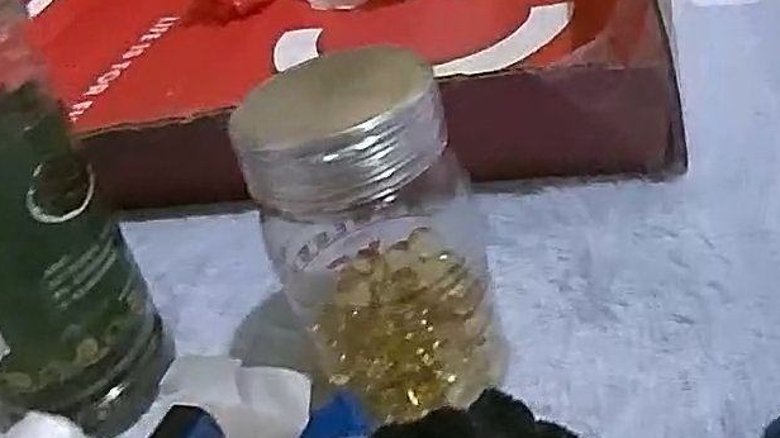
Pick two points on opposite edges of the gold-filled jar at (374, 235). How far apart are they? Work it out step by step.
Real size ≈ 4.1 cm
Edge pixels: (275, 267), (473, 205)
Apparent size = √((473 − 275)² + (267 − 205)²) = 207 px
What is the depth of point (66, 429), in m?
0.156
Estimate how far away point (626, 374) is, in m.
0.173
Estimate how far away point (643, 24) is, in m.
0.194
